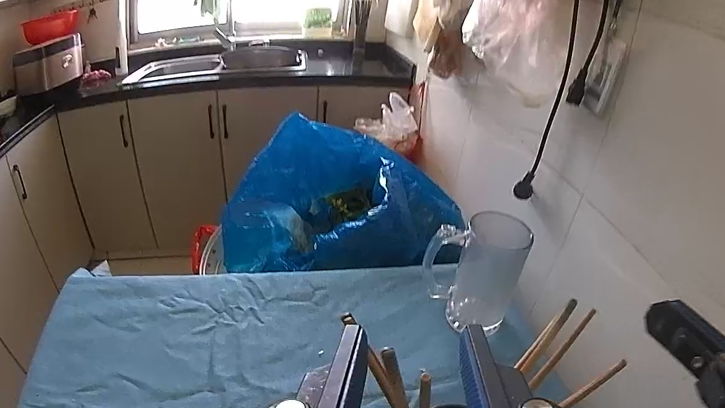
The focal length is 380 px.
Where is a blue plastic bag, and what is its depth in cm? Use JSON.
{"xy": [281, 221], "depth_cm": 72.3}
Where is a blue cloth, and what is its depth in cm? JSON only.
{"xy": [135, 356], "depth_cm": 36.4}
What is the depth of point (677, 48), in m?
0.34
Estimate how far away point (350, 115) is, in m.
1.34
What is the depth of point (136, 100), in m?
1.05
